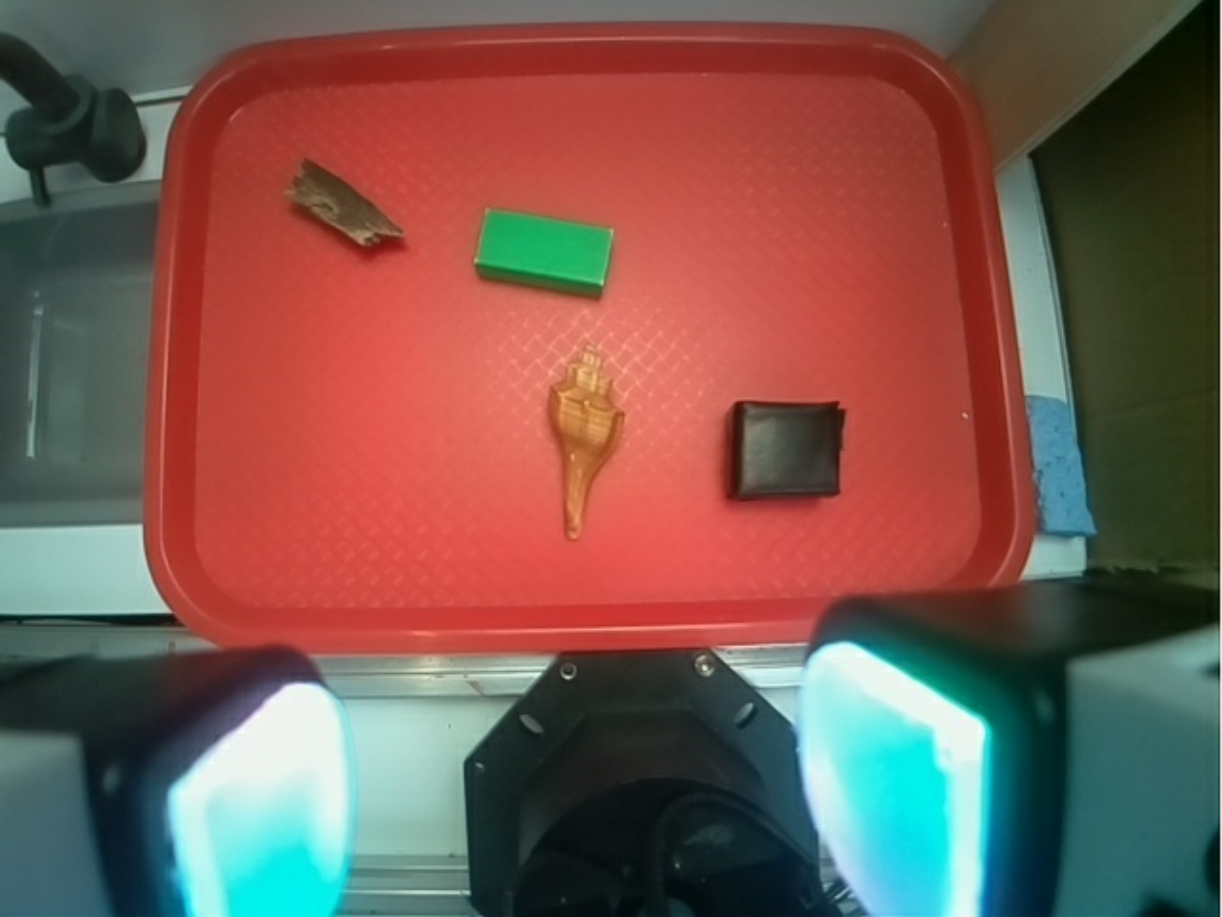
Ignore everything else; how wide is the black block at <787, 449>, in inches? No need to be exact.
about 2 inches
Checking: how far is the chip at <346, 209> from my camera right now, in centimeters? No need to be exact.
about 29 centimeters
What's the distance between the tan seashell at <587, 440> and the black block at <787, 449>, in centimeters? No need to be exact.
about 9 centimeters
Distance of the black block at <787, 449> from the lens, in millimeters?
about 273 millimeters
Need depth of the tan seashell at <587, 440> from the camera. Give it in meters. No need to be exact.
about 0.28 meters
